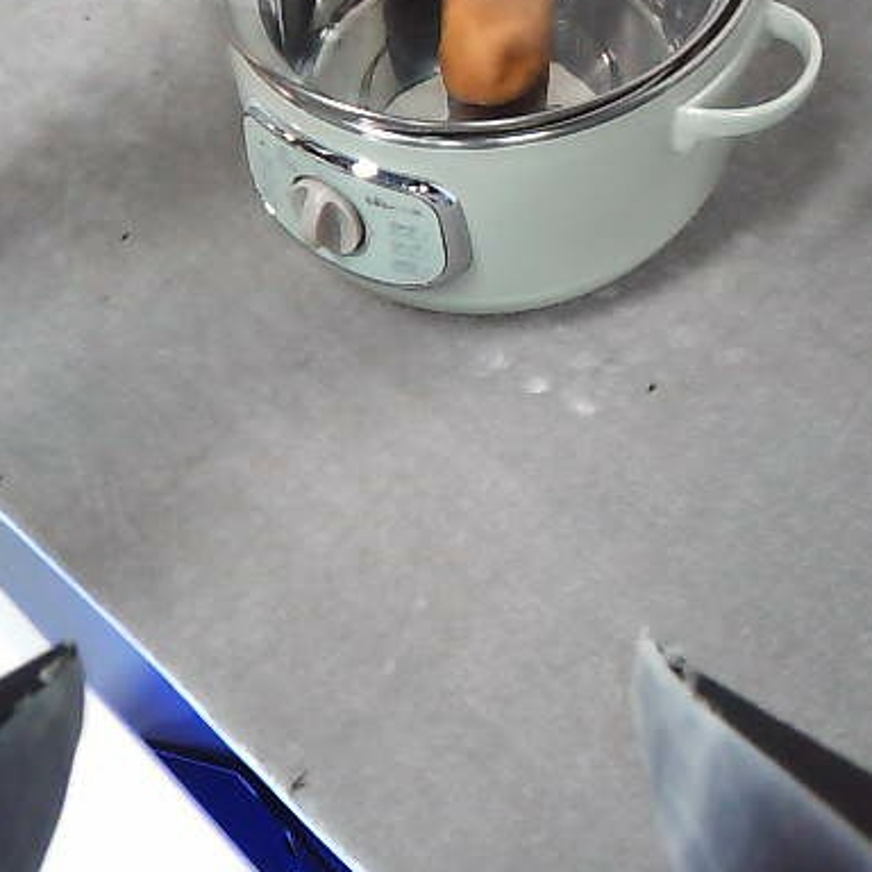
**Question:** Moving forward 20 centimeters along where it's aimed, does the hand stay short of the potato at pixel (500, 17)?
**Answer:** Yes.

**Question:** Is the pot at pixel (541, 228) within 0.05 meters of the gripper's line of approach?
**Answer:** No.

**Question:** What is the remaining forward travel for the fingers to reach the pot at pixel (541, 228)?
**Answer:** Around 33.4 centimeters to go.

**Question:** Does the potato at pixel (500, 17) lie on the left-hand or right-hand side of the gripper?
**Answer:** Right for the potato at pixel (500, 17).

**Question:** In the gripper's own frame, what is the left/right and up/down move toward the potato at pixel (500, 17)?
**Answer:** You'd move 5.8 centimeters right and 9.6 centimeters up.

